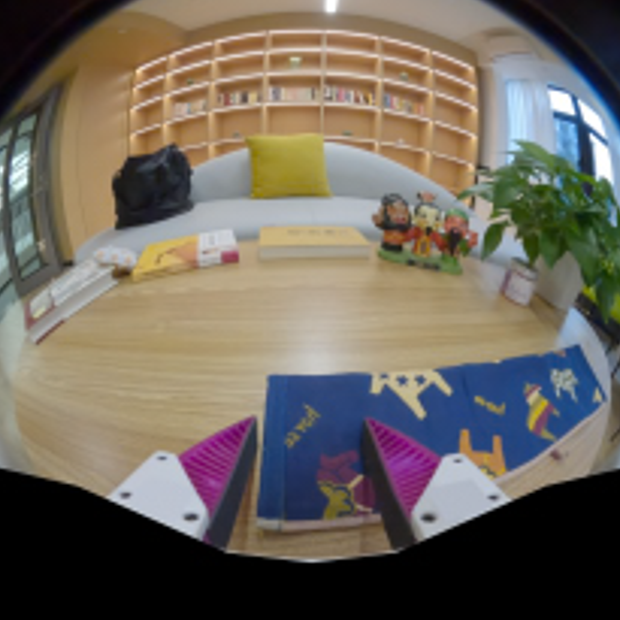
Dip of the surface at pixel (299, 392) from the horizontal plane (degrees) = 1
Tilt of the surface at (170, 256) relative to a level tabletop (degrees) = 2
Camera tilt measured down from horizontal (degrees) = 34
